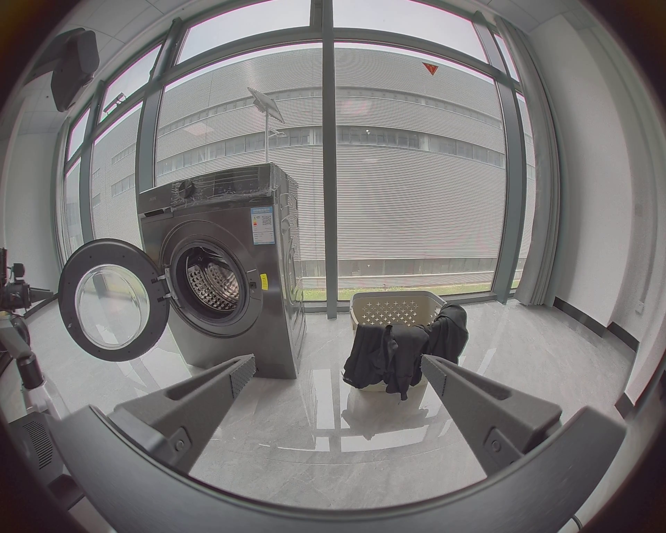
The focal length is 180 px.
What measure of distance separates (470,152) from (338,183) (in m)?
1.026

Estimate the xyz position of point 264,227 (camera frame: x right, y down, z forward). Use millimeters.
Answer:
(-200, -112, 500)

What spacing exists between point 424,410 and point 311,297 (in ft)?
3.213

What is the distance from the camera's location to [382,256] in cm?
122.0

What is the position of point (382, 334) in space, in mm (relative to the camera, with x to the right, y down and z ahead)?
(146, 202, 501)

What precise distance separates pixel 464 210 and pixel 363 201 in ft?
2.571

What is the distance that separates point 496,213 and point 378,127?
1.149m

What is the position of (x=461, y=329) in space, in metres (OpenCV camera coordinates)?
(0.416, 0.206, 0.490)

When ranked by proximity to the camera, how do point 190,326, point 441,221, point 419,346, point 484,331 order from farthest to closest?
point 441,221, point 484,331, point 190,326, point 419,346

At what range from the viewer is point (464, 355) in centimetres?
75.7

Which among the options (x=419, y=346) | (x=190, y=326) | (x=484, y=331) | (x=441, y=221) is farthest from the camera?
(x=441, y=221)

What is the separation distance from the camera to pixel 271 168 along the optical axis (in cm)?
45.5

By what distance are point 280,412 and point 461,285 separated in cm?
153.5

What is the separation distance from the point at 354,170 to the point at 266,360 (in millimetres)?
1129

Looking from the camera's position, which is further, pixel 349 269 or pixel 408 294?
pixel 349 269

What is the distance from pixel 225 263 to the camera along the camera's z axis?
1.898 feet

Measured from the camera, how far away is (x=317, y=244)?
3.863ft

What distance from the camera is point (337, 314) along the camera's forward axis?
1231mm

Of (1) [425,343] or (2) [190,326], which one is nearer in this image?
(1) [425,343]

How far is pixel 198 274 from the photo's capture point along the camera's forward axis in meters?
0.612

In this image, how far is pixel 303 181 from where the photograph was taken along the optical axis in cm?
106.2

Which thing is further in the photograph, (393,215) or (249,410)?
(393,215)

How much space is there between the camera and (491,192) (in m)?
1.075
